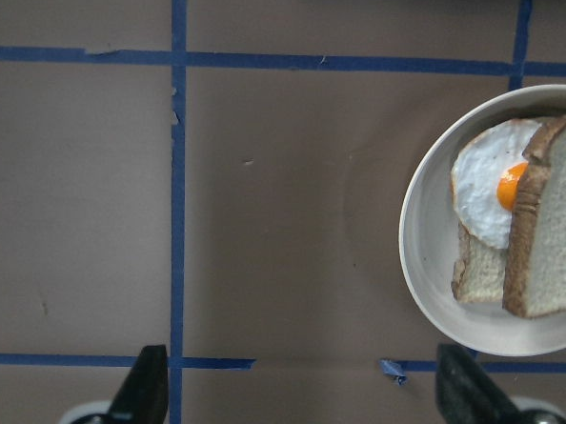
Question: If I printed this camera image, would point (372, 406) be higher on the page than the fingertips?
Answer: No.

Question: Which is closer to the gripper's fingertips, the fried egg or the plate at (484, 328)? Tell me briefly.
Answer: Looks like the fried egg.

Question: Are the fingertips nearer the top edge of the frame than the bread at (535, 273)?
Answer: No.

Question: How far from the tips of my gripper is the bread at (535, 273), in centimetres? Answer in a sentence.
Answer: The bread at (535, 273) is 22.0 cm away.

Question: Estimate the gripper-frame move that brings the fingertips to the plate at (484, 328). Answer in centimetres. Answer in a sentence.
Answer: Move the gripper 16.1 cm right, 6.5 cm down and 17.9 cm forward.

